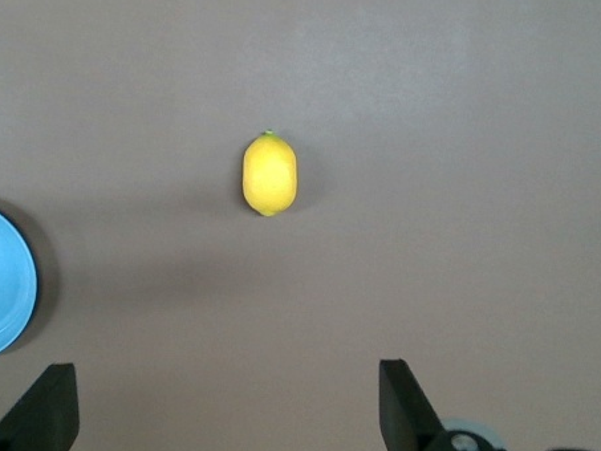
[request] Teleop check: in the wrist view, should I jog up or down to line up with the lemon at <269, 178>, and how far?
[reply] 1.9 centimeters up
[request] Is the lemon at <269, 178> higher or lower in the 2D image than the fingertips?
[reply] higher
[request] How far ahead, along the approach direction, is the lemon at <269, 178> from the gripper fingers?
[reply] 37.7 centimeters
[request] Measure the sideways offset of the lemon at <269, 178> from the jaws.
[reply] 2.1 centimeters to the right
